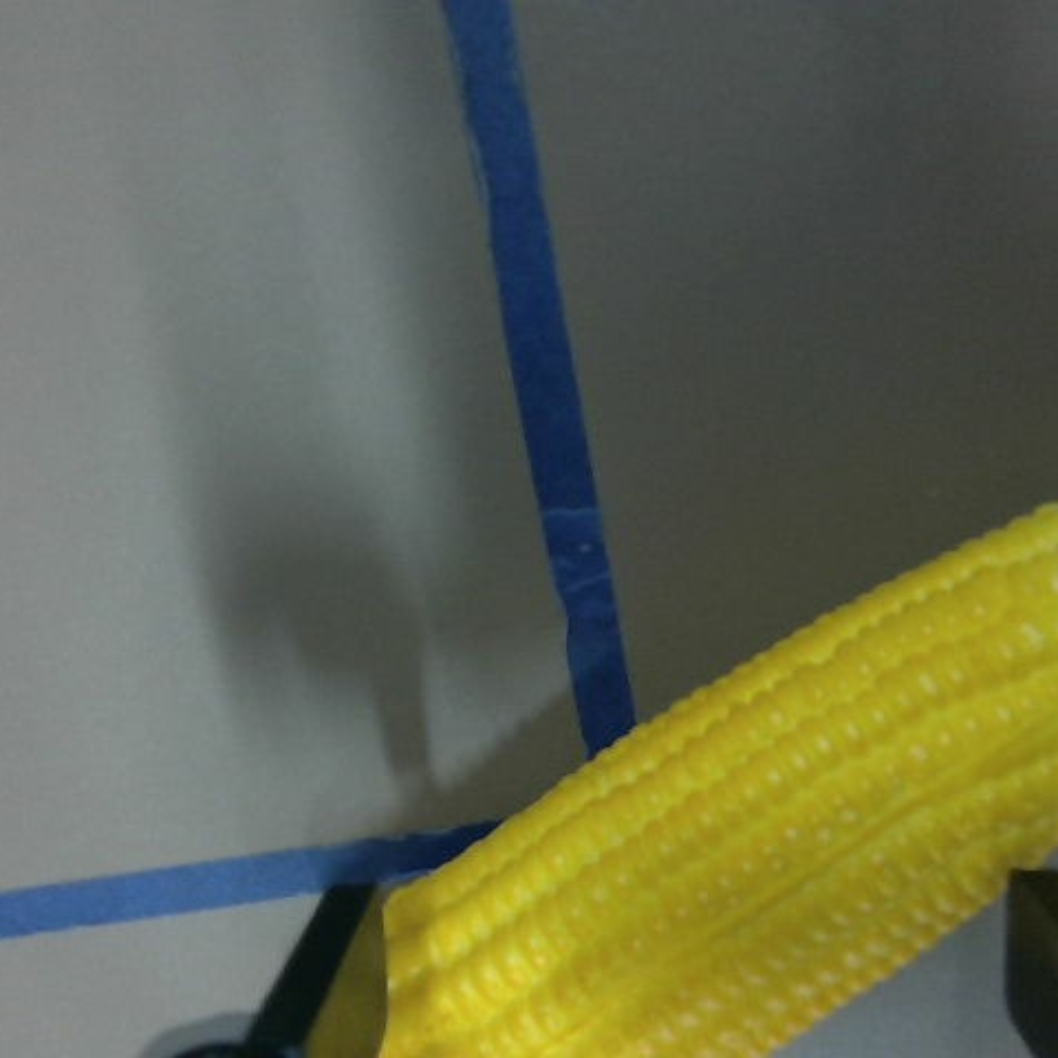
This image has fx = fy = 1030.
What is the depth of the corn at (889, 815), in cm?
14.6
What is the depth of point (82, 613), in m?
0.187
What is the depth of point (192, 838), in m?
0.200
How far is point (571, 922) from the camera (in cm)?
15.0
